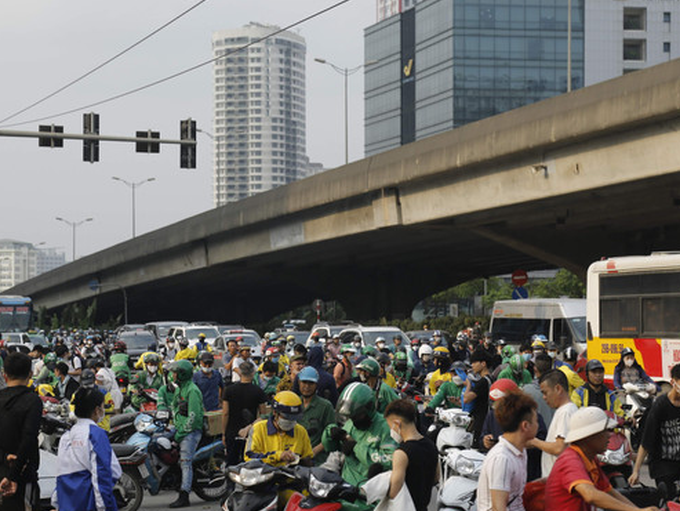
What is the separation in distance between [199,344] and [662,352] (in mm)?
11735

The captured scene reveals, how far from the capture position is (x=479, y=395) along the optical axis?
13.0 metres

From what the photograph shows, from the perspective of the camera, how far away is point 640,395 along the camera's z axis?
633 inches

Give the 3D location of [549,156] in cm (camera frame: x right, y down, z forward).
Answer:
(575, -270, 3357)

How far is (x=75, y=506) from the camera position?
764 centimetres

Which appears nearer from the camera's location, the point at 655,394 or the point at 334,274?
the point at 655,394

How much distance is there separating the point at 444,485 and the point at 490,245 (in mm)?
45484

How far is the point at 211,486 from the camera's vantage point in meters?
14.6

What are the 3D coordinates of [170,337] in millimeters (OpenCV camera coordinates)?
(-5538, 2679, 39874)

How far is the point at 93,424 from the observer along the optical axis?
7846 mm

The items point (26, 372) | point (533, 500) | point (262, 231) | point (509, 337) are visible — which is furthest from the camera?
point (262, 231)

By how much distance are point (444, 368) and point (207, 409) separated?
9.93 ft

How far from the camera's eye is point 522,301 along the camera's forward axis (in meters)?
36.8

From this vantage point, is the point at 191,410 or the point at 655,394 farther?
the point at 655,394

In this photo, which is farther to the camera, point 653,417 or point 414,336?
point 414,336

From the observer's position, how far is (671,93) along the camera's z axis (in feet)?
91.6

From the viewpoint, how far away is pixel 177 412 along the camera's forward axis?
14177 millimetres

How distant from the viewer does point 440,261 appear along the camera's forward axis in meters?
64.7

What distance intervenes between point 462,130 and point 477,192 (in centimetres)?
194

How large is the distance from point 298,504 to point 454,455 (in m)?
2.27

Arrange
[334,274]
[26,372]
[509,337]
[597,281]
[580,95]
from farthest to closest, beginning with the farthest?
[334,274], [509,337], [580,95], [597,281], [26,372]

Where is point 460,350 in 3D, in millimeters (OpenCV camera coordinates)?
(2792, 2199, 28472)

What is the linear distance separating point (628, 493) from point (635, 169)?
22546mm
